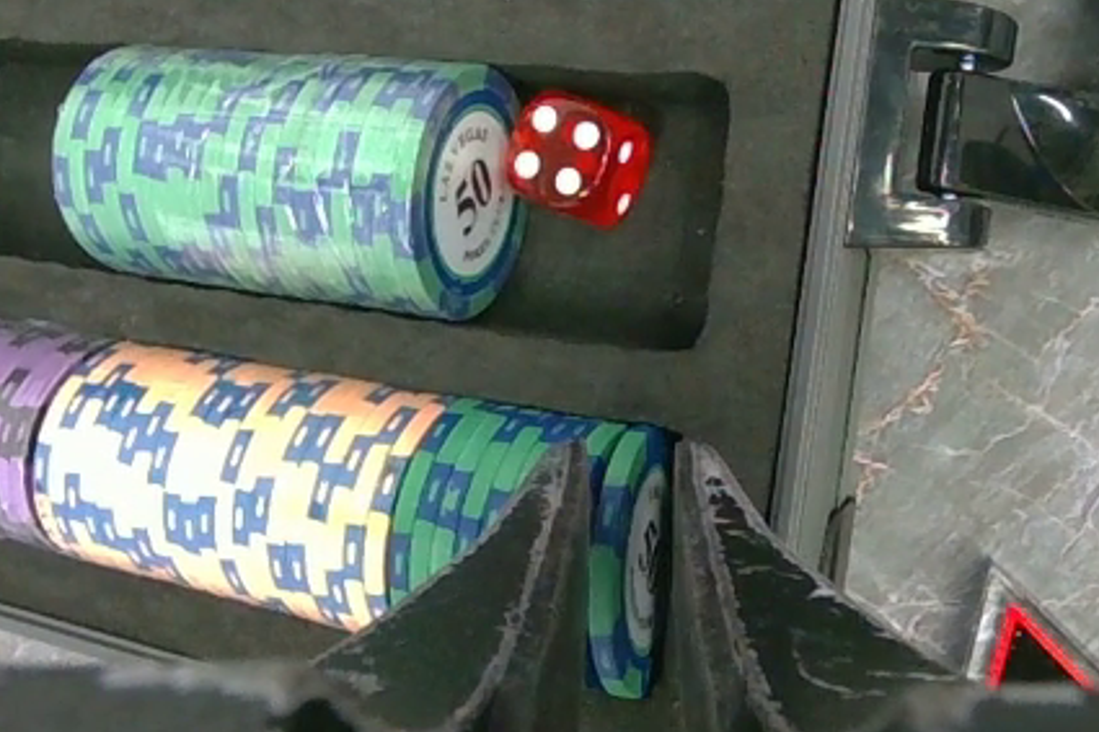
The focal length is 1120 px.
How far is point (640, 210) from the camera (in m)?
0.187
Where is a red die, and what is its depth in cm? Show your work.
Pixel: (577, 146)
Opposite edges: (512, 133), (643, 182)
Size in pixels = √((643 - 512)² + (182 - 133)²) = 140 px
True size ≈ 2.2 cm
Distance from the camera = focal length × true size / size in pixels = 1120 × 2.2 / 140 = 17.6 cm
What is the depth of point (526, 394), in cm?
17.0
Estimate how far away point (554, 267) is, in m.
0.191
